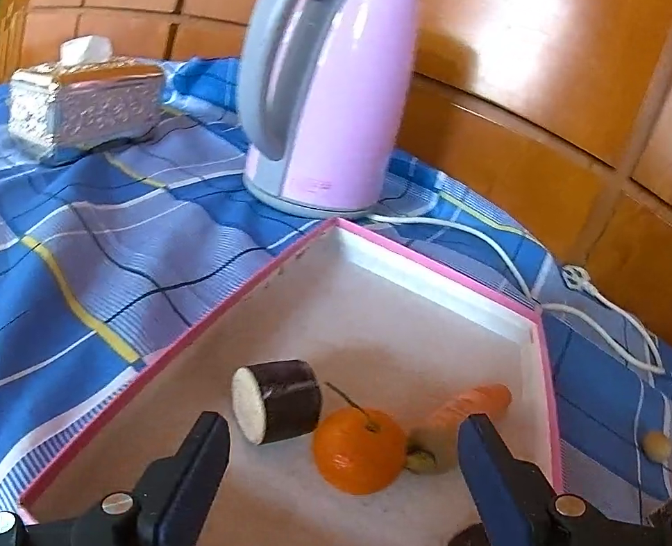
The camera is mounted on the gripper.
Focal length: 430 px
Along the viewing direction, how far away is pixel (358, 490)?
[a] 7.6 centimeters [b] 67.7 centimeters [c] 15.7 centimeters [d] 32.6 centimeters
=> c
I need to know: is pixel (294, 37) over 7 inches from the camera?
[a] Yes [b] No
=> a
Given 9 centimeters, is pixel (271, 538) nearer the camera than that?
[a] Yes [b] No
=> b
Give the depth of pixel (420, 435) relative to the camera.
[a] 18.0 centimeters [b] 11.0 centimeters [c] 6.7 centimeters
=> a
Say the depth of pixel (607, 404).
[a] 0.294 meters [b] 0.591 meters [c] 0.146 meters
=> a
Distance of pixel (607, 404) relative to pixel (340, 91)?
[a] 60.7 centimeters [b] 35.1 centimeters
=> b
